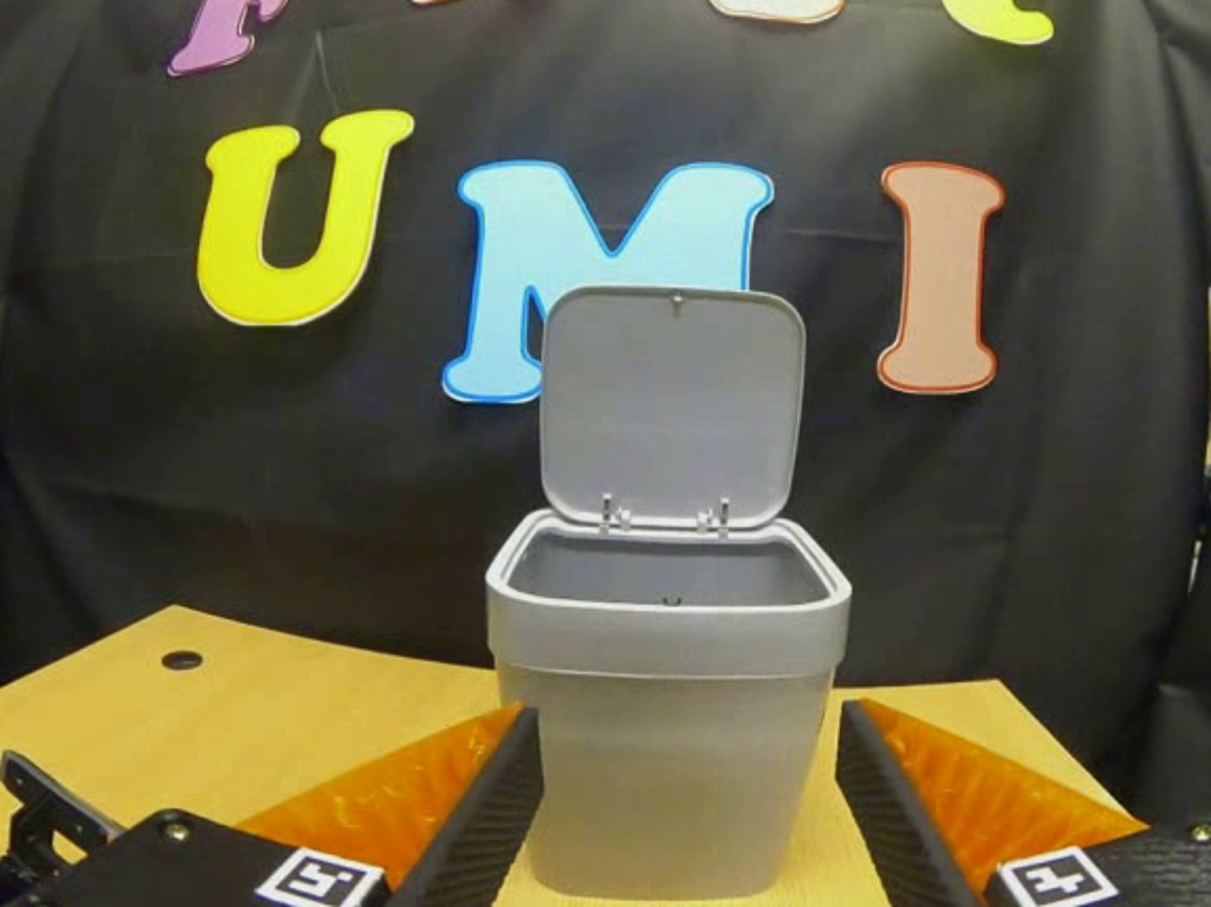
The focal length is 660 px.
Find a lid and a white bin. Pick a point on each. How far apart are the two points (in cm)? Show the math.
Lid: pixel (670, 410), depth ≈ 48.6 cm
White bin: pixel (613, 557), depth ≈ 50.2 cm
Offset across the image ≈ 13.5 cm
Depth offset = 50.2 − 48.6 = 1.6 cm
Straight-line distance = √(offset across the image² + depth offset²) = √(13.5² + 1.6²) = 13.6 cm
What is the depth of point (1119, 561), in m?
0.709
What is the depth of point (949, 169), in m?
0.704
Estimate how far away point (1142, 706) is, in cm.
68.4
